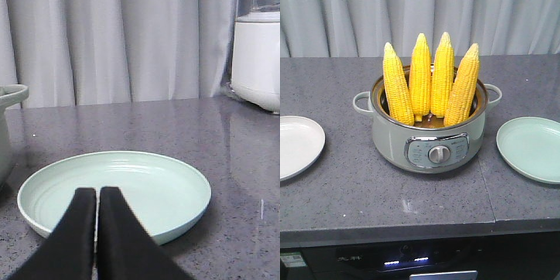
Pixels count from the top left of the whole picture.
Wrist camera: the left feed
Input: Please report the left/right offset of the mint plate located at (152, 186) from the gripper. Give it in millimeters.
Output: Best guess: 64 mm right.
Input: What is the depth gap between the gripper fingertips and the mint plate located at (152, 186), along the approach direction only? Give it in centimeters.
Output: About 27.5 cm.
